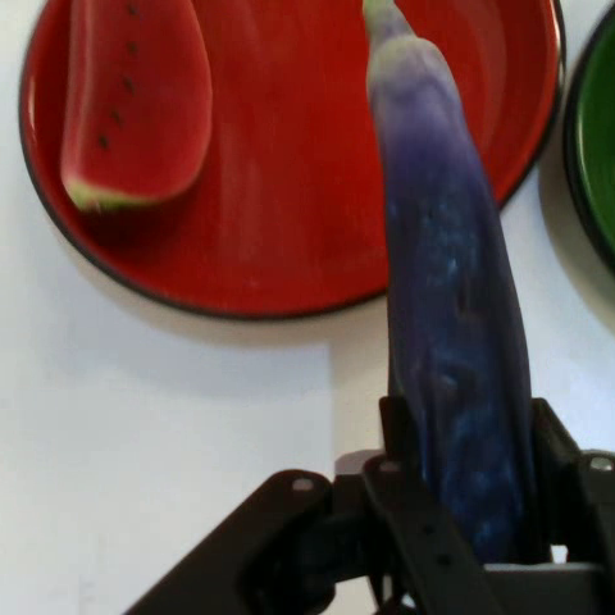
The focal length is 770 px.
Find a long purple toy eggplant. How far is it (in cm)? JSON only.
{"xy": [456, 327], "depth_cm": 16.3}
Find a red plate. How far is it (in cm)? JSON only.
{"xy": [277, 233], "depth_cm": 35.7}
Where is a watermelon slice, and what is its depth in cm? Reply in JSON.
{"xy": [140, 90], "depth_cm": 32.8}
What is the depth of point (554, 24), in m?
0.331
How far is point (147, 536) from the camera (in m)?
0.335
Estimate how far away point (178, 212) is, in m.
0.367
